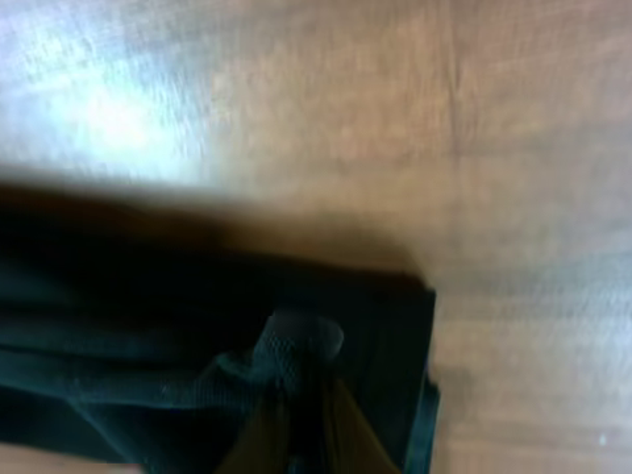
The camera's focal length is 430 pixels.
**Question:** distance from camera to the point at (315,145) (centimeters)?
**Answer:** About 17.3 cm from the camera.

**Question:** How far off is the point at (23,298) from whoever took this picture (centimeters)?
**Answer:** The point at (23,298) sits about 21.2 cm away.

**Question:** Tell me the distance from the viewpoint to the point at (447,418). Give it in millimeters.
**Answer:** Around 208 mm.

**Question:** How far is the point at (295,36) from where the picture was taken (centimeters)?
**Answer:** Somewhere near 15.9 cm.

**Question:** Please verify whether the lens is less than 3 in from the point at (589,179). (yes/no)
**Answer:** no

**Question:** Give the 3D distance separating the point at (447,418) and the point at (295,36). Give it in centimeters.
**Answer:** Approximately 18.5 cm.

